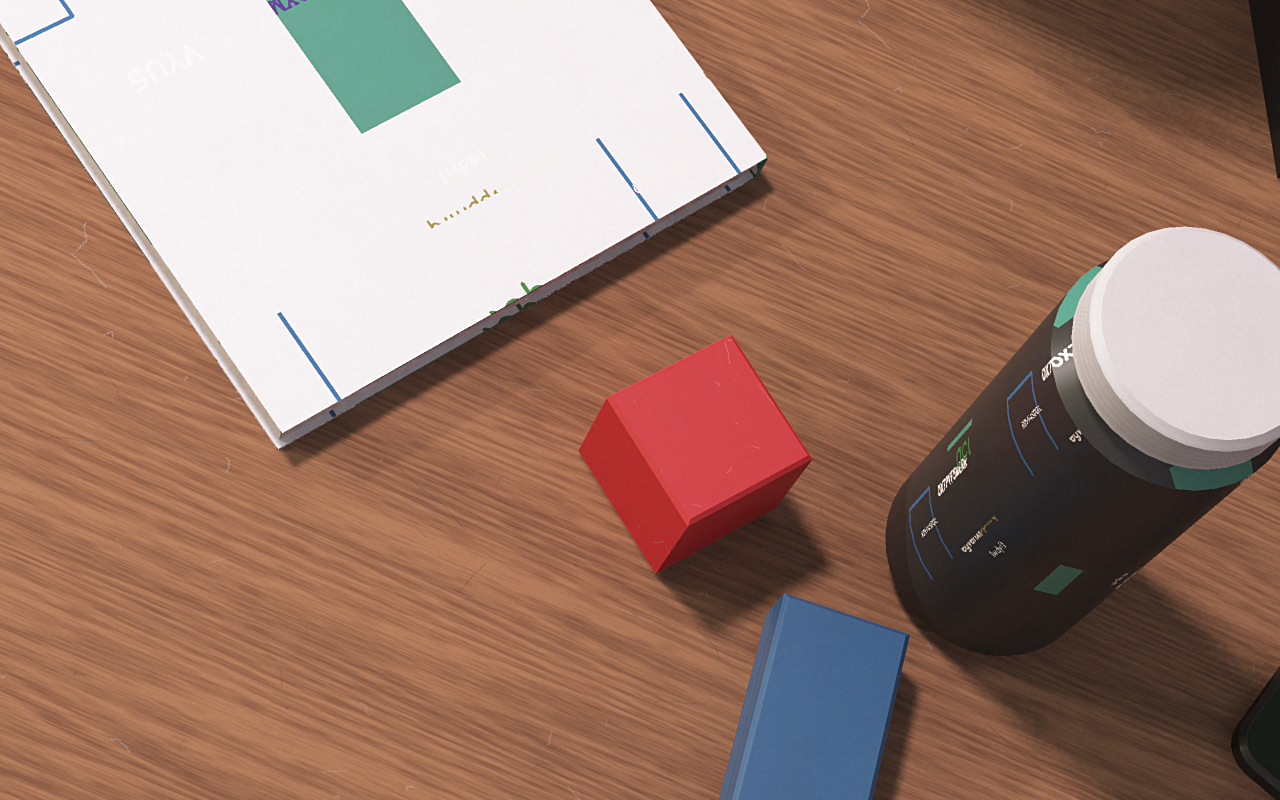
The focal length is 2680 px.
The camera is separated from the cube at (693,453) by 27.1 inches.
The scene depth at the jar at (1095,443) is 23.9 inches.
The scene depth at the surface at (517,103) is 29.4 inches.
The camera sees the surface at (1278,727) at a depth of 28.7 inches.
